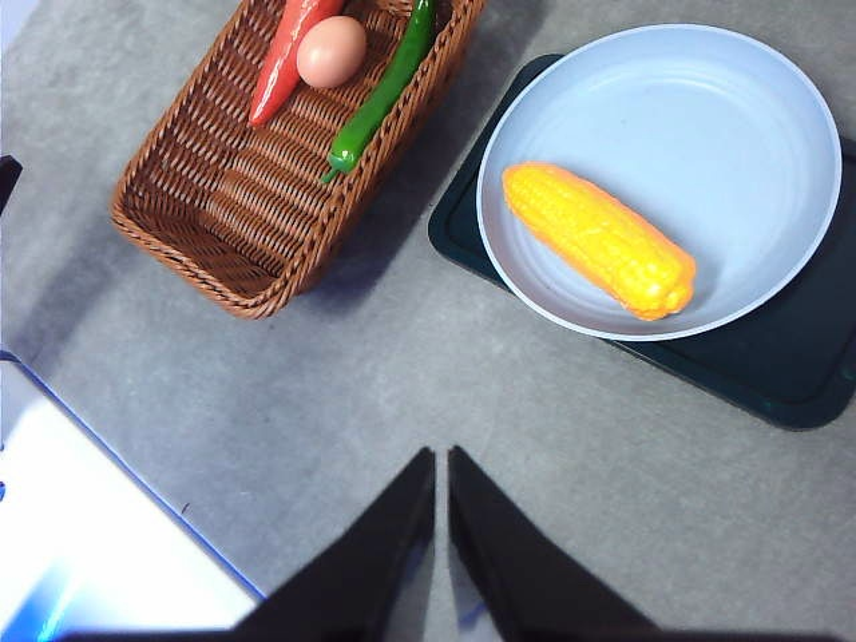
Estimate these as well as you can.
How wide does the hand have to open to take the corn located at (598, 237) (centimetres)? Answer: Approx. 4.4 cm
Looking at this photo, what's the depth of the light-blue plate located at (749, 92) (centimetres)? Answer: Approx. 35.7 cm
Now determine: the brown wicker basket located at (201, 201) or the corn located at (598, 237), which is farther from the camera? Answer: The brown wicker basket
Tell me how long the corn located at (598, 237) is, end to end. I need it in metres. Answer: Approx. 0.136 m
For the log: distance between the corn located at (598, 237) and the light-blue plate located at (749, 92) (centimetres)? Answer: Approx. 13.3 cm
